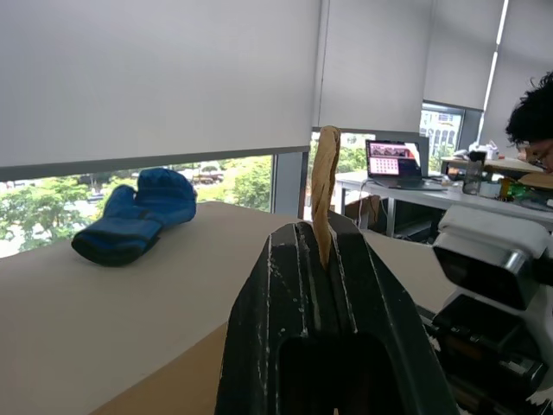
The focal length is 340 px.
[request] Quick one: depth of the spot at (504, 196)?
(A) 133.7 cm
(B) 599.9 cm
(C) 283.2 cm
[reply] A
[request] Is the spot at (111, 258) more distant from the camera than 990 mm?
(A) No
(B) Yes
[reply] A
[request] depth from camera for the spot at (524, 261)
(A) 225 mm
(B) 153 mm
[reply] B
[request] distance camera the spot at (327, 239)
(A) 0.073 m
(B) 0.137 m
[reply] A
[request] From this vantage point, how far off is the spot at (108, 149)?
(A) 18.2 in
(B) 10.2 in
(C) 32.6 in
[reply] C
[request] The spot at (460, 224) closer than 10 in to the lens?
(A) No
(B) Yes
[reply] B
